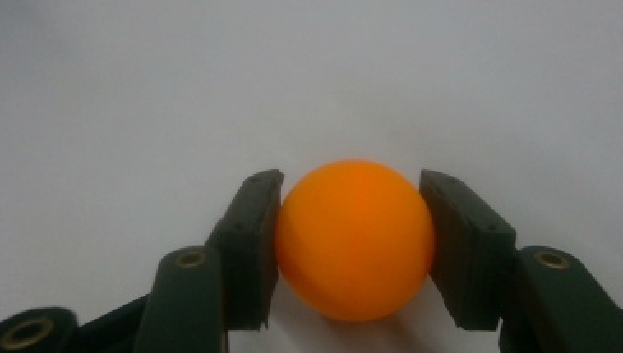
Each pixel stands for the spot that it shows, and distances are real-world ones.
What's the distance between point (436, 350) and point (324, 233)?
2.3 in
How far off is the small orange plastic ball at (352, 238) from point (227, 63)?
4.9 in
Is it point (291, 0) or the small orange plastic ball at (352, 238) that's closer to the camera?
the small orange plastic ball at (352, 238)
